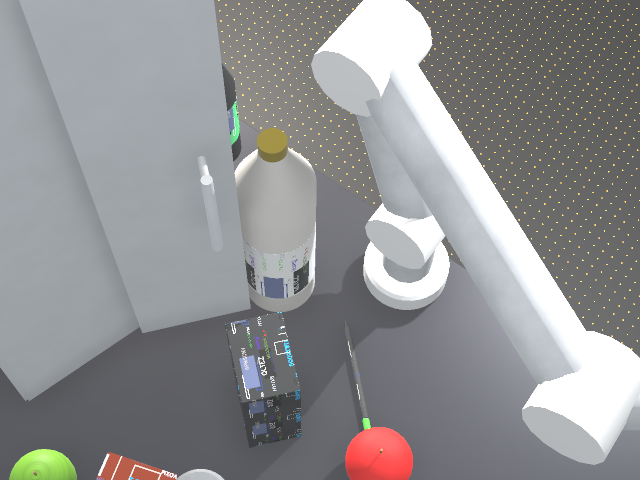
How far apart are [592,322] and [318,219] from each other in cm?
87.8

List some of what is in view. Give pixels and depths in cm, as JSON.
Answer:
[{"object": "bottle", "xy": [277, 223], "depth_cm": 103.4}]

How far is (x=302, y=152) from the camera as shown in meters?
2.142

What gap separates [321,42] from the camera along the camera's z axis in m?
2.284

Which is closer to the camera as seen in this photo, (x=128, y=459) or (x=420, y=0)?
(x=128, y=459)

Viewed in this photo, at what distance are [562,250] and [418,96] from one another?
3.969ft

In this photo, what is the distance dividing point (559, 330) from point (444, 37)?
5.021 feet

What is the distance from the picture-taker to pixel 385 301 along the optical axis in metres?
1.226

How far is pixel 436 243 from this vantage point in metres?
1.109

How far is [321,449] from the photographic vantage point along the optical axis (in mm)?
1151

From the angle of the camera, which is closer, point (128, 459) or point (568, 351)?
point (568, 351)

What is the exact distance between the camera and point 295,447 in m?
1.151

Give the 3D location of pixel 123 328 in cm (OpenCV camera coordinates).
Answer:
(-23.4, 10.5, 119.4)

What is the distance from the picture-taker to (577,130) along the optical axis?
2178 millimetres

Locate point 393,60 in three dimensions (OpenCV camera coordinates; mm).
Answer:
(67, -163, 911)

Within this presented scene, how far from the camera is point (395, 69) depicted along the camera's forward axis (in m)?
0.912

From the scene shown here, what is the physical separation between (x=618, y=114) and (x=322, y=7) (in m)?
0.714

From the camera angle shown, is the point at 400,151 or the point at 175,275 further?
the point at 175,275
